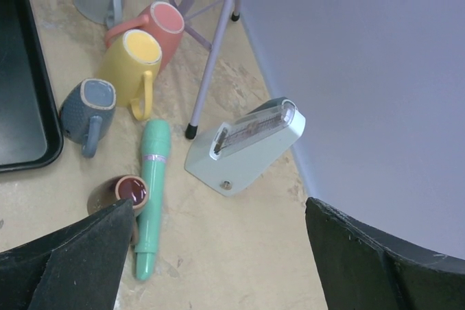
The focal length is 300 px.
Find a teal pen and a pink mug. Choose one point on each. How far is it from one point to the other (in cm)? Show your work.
Teal pen: pixel (156, 144), depth ≈ 44.5 cm
Pink mug: pixel (160, 20), depth ≈ 44.1 cm
Offset across the image ≈ 18.5 cm
Depth offset = 44.5 − 44.1 = 0.4 cm
Distance = √(offset across the image² + depth offset²) = √(18.5² + 0.4²) = 18.5 cm
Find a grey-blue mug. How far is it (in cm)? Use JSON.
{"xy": [88, 109], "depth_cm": 35.8}
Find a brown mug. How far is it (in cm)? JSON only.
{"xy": [125, 186], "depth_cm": 35.2}
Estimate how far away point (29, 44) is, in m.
0.413
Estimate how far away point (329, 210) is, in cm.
12.4
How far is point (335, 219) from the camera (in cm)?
11.4
